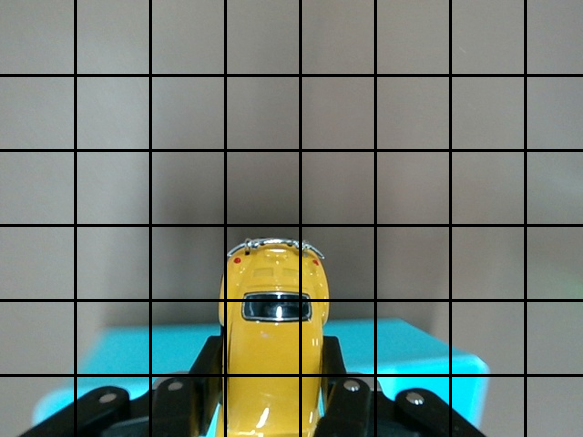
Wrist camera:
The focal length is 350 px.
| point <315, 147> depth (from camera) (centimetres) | 32.1 |
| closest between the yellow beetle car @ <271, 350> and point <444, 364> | yellow beetle car @ <271, 350> |
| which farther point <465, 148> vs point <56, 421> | point <465, 148> |
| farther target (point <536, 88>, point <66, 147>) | point <536, 88> |
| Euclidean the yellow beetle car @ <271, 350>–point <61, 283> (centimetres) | 22.3 |
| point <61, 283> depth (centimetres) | 27.1 |
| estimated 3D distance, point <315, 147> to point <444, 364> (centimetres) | 21.2 |
